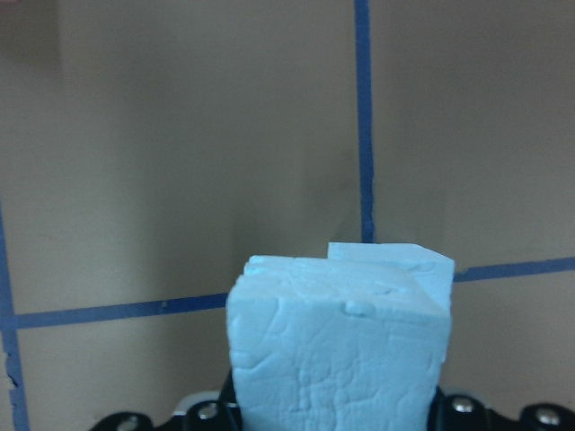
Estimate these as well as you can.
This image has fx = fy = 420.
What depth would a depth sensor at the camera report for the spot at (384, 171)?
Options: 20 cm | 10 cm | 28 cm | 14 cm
28 cm
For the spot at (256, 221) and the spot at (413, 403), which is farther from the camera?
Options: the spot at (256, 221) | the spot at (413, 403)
the spot at (256, 221)
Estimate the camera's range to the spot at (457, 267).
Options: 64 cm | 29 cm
29 cm
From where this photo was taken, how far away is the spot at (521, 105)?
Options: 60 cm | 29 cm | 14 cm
29 cm
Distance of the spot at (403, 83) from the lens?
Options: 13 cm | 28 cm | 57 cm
28 cm
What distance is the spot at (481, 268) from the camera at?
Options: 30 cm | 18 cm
30 cm
